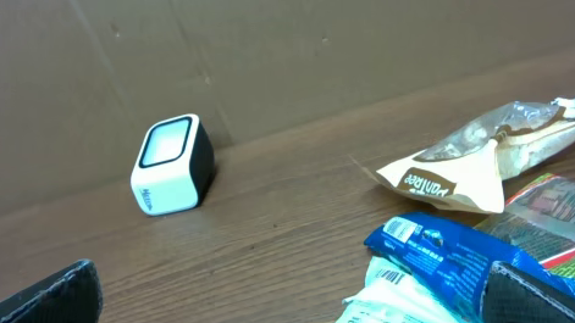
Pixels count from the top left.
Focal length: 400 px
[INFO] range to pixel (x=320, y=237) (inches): 15.5
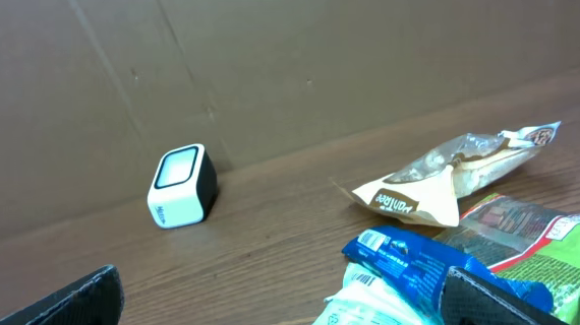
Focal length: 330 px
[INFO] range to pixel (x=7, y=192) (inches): 27.7
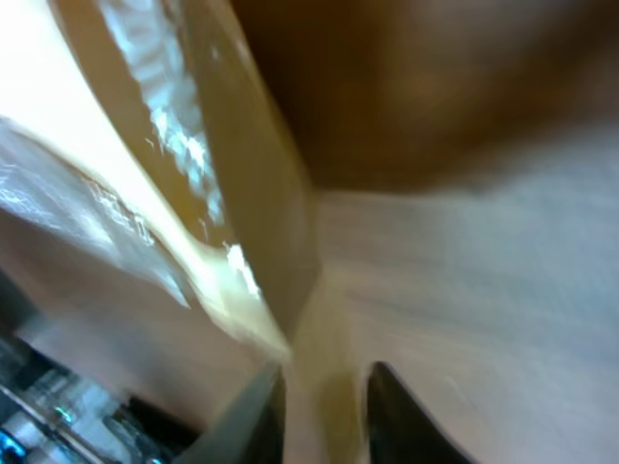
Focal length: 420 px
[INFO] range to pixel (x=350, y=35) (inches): 3.7
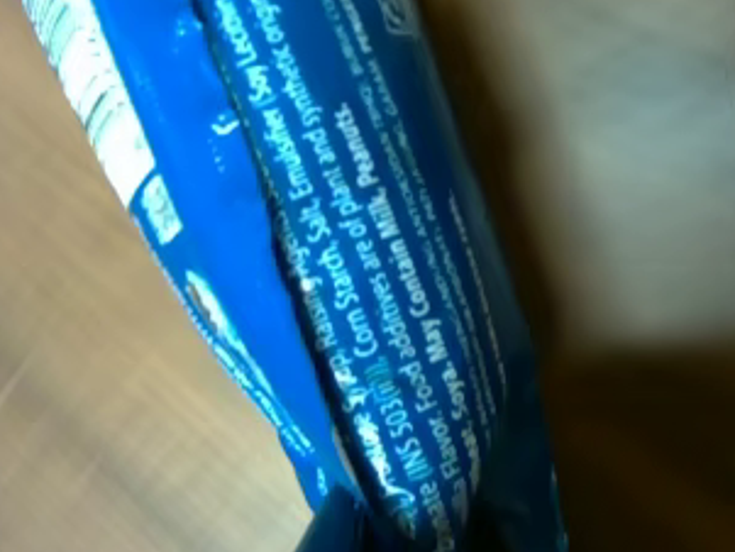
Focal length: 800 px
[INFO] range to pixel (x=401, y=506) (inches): 3.1
